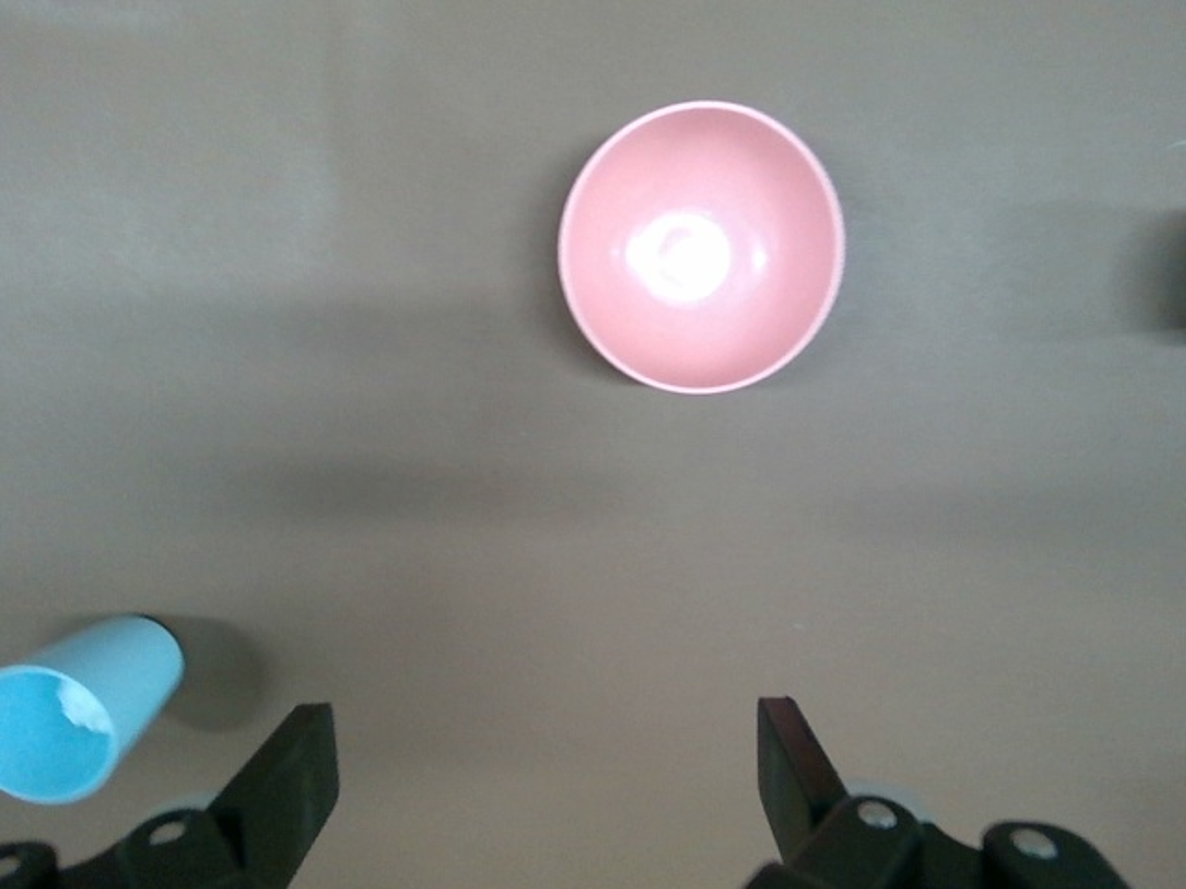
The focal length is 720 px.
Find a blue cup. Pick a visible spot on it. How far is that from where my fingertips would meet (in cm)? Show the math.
Where the fingertips would meet: pixel (550, 708), depth: about 16.4 cm
Blue cup: pixel (67, 732), depth: about 40.0 cm
Ahead = object depth - fingertip depth = 40.0 - 16.4 = 23.6 cm
Right of the fingertips: about -28.8 cm
Down from the fingertips: about 10.1 cm
Straight-line distance = sqrt(ahead^2 + right^2 + down^2) = sqrt(23.6^2 + (-28.8)^2 + 10.1^2) = 38.6 cm
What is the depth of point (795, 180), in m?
0.342
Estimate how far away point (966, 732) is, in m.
0.453
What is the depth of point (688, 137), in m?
0.343
